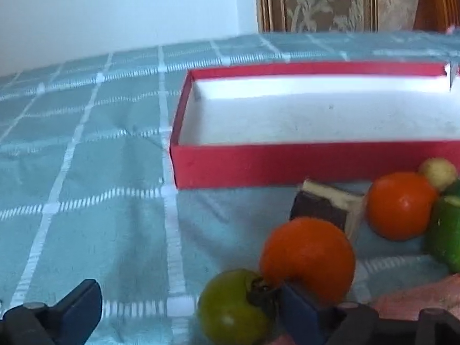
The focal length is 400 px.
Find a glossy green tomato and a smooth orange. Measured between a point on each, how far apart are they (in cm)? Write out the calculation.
Glossy green tomato: pixel (235, 315), depth ≈ 14.5 cm
Smooth orange: pixel (309, 259), depth ≈ 15.3 cm
Offset in the image plane ≈ 3.6 cm
Depth offset = 15.3 − 14.5 = 0.8 cm
Total distance = √(offset in the image plane² + depth offset²) = √(3.6² + 0.8²) = 3.7 cm
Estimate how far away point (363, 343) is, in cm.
7.8
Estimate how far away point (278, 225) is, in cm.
23.0
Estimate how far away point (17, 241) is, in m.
0.242
